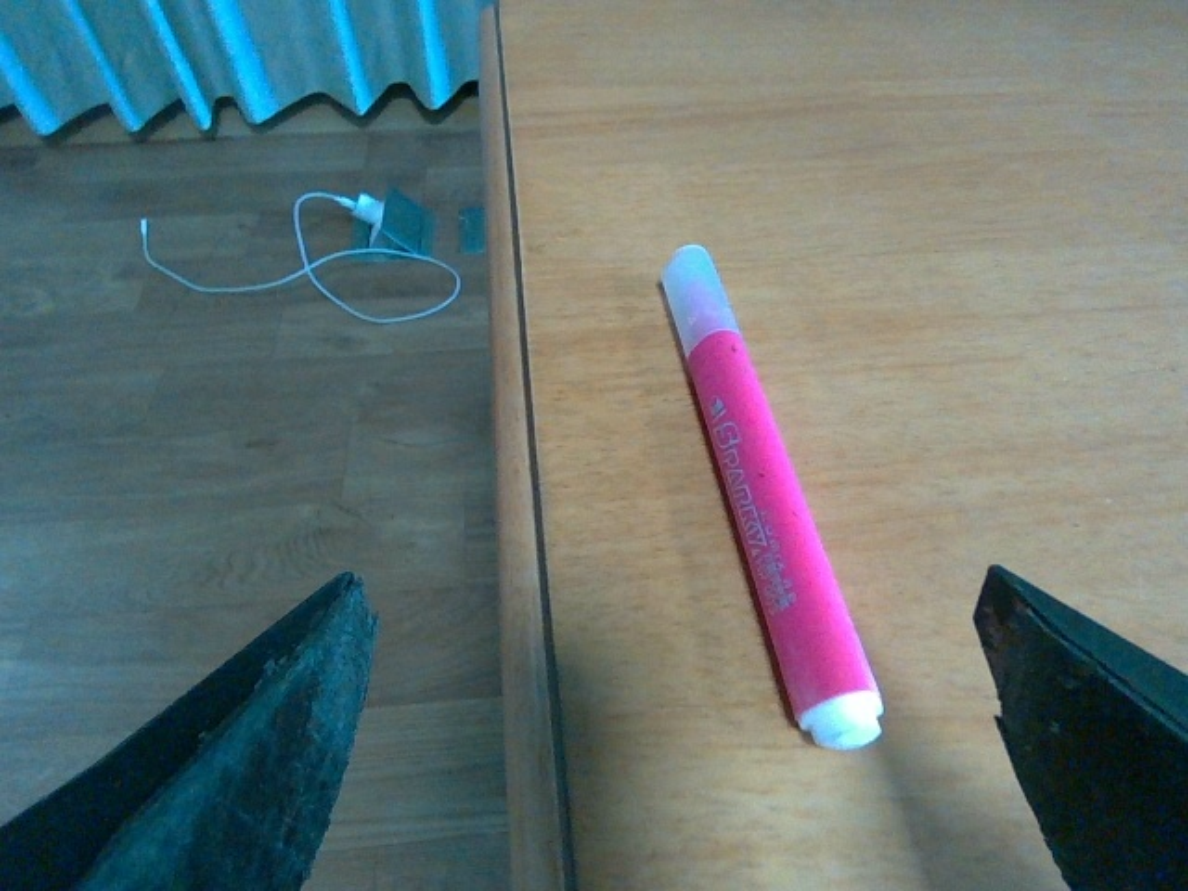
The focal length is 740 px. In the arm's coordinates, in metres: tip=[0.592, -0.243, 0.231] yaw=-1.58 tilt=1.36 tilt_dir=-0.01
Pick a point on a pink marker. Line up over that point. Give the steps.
Pink marker: pixel (771, 509)
Spot straight below the gripper: (639, 765)
Error right in the picture ≈ 0.029 m
Error up in the picture ≈ 0.046 m
Picture right, in the arm's axes = (cos(yaw), sin(yaw)) = (cos(-1.58), sin(-1.58)) = (-0.009, -1.000)
Picture up, in the arm's axes = (-sin(yaw), cos(yaw)) = (1.000, -0.009)
Move = error right · picture right + error up · picture up = 0.029 · (-0.009, -1.000) + 0.046 · (1.000, -0.009) = (0.046, -0.029) m
Goal = tip + move = (0.592, -0.243) + (0.046, -0.029) = (0.638, -0.272) m
Distance to move = √(0.046² + (-0.029)²) = 0.054 m
Lined up to begin with (within 0.02 m)? 0.054 ≥ 0.02, so no
